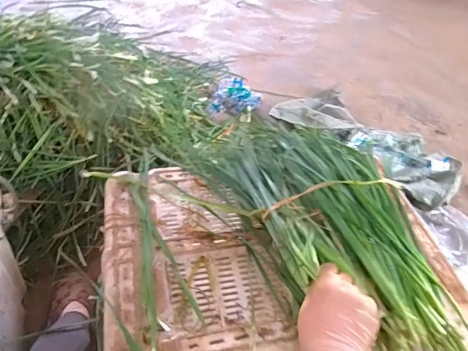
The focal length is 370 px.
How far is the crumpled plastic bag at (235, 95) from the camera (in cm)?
148.7
